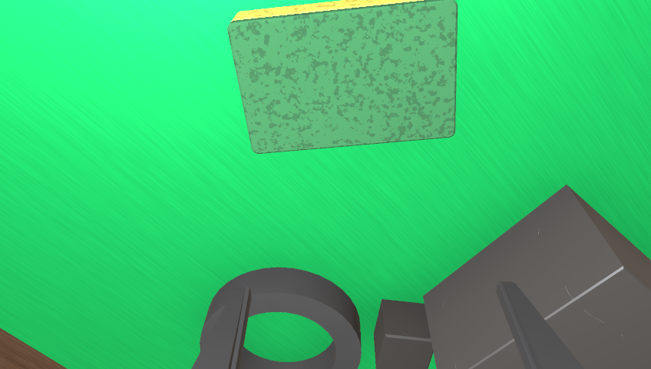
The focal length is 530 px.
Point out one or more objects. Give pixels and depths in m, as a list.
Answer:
- block (402, 336): 0.333 m
- box (560, 281): 0.271 m
- sponge (346, 73): 0.252 m

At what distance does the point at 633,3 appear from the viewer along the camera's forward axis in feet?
0.839

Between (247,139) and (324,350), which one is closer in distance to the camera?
(247,139)

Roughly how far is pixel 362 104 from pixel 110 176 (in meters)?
0.161

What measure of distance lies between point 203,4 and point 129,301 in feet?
0.710

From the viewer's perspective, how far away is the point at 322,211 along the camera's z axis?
0.324m

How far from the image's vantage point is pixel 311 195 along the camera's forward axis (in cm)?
31.8

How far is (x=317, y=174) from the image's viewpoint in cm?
31.0

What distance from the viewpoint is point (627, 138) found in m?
0.293

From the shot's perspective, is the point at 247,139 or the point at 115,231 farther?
the point at 115,231

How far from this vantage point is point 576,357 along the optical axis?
27.8 centimetres

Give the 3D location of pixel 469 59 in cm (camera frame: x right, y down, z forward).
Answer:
(7.5, -6.5, 27.2)

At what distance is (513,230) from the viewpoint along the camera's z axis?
323 millimetres

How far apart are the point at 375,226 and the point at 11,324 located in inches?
10.88

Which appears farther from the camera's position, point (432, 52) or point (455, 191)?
point (455, 191)

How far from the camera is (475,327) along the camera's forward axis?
0.300 meters

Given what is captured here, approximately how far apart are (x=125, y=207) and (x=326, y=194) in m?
0.125

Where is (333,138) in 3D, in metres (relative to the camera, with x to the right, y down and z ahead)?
(0.004, -0.023, 0.271)
